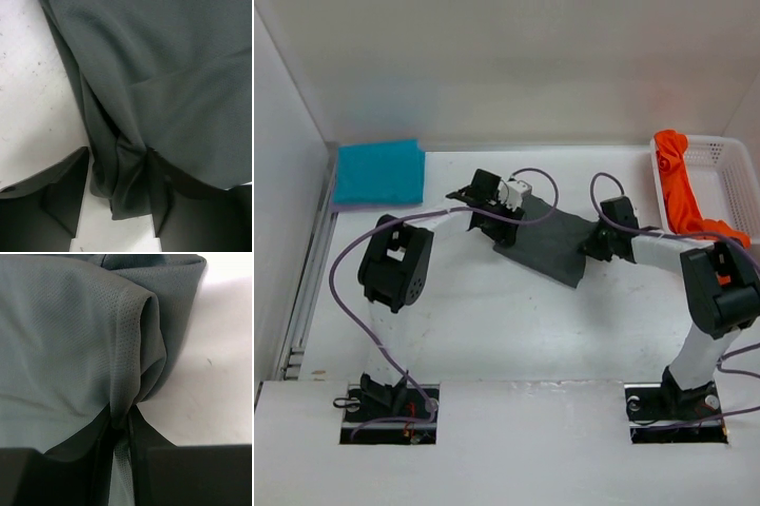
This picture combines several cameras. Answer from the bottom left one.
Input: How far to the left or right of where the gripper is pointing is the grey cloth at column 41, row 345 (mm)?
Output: left 53mm
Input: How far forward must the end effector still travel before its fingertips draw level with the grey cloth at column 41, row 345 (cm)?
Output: 3.2cm
